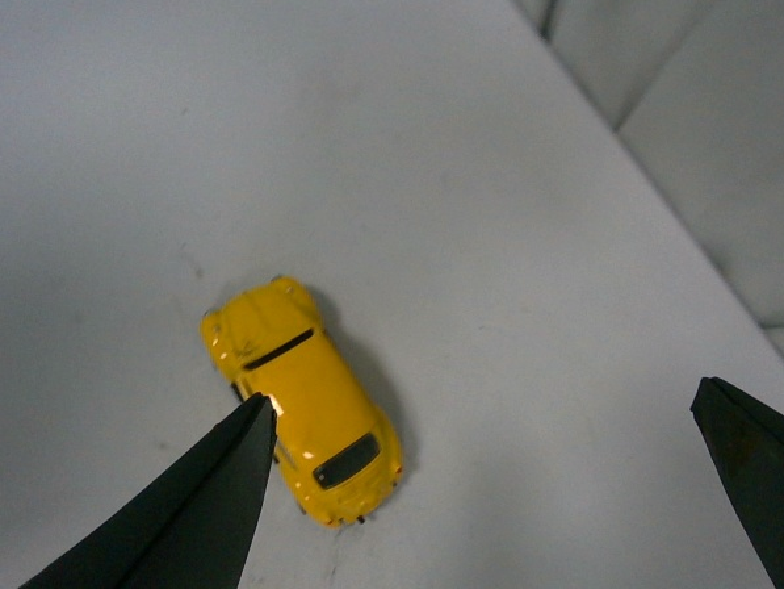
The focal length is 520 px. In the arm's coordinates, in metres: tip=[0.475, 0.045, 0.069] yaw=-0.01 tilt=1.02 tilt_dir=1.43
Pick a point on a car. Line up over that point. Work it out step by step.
Car: at (269, 345)
Where the gripper would land: (367, 478)
Gap right in the image: about -0.047 m
Gap up in the image: about 0.053 m
Image right, in the arm's axes = (cos(yaw), sin(yaw)) = (cos(-0.01), sin(-0.01)) = (1.000, -0.010)
Image up, in the arm's axes = (-sin(yaw), cos(yaw)) = (0.010, 1.000)
Move = gap right * image right + gap up * image up = -0.047 * (1.000, -0.010) + 0.053 * (0.010, 1.000) = (-0.046, 0.053) m
New position = tip + move = (0.475, 0.045) + (-0.046, 0.053) = (0.429, 0.098) m
Length of the move = sqrt((-0.046)^2 + 0.053^2) = 0.070 m
Lined up before moving (within 0.02 m)? 0.070 >= 0.02, so no
